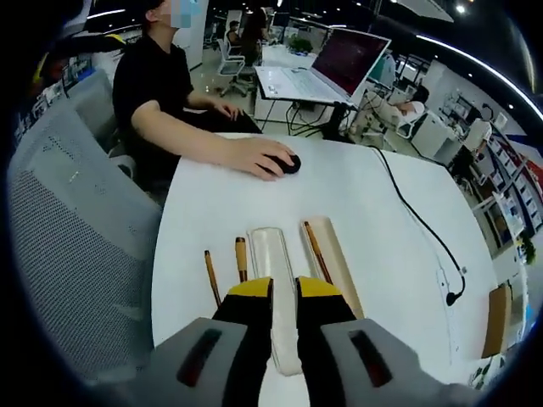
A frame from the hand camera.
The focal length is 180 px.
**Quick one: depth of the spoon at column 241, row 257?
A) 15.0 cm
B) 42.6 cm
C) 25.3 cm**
C

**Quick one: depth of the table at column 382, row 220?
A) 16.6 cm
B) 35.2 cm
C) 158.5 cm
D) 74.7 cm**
B

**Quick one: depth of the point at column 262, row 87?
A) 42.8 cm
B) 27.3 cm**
A

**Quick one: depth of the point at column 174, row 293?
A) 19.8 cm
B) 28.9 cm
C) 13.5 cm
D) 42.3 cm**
A

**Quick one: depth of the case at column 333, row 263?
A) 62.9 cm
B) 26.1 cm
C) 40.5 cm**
B

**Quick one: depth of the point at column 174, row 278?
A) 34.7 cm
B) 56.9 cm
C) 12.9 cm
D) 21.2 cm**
D

